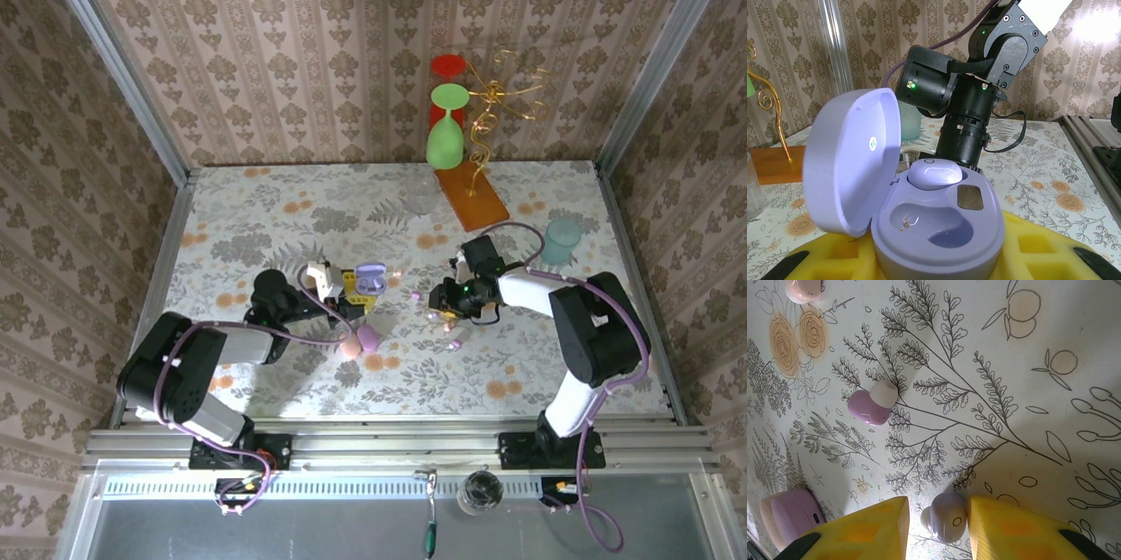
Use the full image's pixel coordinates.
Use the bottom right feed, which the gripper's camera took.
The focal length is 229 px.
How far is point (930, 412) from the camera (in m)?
0.098
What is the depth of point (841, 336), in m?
0.118
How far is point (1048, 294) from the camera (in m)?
0.062
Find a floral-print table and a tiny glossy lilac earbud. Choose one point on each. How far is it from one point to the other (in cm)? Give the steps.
Floral-print table: pixel (998, 396), depth ≈ 7.8 cm
Tiny glossy lilac earbud: pixel (945, 518), depth ≈ 8.9 cm
Gap in the image plane ≈ 5.0 cm
Depth gap = 8.9 - 7.8 = 1.1 cm
Total distance = √(gap in the image plane² + depth gap²) = √(5.0² + 1.1²) = 5.1 cm
